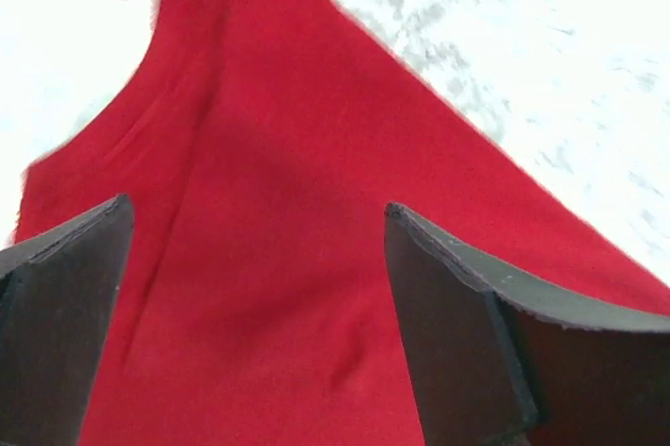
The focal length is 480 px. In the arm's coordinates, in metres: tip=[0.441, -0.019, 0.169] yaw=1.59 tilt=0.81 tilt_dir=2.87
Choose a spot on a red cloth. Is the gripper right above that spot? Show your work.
Red cloth: at (265, 132)
Where the gripper would land: (196, 155)
Error right in the picture: about 0.044 m
Error up in the picture: about 0.014 m
Picture right, in the arm's axes = (cos(yaw), sin(yaw)) = (cos(1.59), sin(1.59)) = (-0.019, 1.000)
Picture up, in the arm's axes = (-sin(yaw), cos(yaw)) = (-1.000, -0.019)
Move = error right * picture right + error up * picture up = 0.044 * (-0.019, 1.000) + 0.014 * (-1.000, -0.019) = (-0.015, 0.044) m
New position = tip + move = (0.441, -0.019) + (-0.015, 0.044) = (0.426, 0.025) m
Length of the move = sqrt((-0.015)^2 + 0.044^2) = 0.046 m
Lined up (within 0.02 m)? 0.046 >= 0.02, so no
